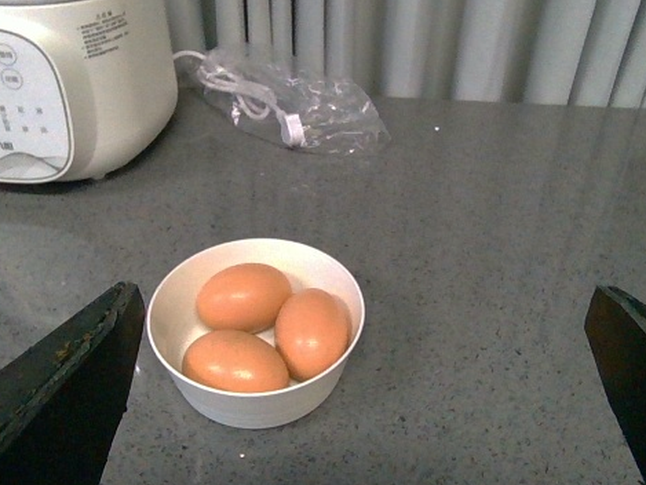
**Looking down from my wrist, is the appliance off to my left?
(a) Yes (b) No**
a

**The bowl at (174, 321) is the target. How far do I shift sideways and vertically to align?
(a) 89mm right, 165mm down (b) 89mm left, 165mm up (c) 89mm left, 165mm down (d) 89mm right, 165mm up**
c

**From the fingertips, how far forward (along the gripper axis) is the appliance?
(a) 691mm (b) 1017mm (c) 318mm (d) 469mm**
c

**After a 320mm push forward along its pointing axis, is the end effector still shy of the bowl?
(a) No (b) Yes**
a

